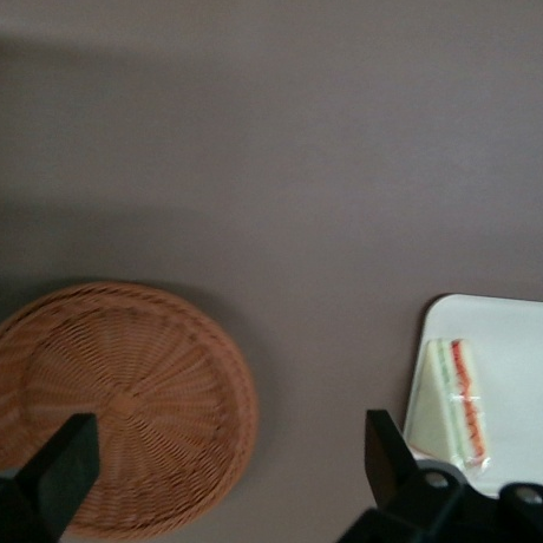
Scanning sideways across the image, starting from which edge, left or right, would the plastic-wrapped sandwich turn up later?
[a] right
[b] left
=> [b] left
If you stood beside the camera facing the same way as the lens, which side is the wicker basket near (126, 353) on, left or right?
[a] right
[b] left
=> [b] left
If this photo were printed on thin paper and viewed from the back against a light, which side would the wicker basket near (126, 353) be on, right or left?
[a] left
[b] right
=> [b] right
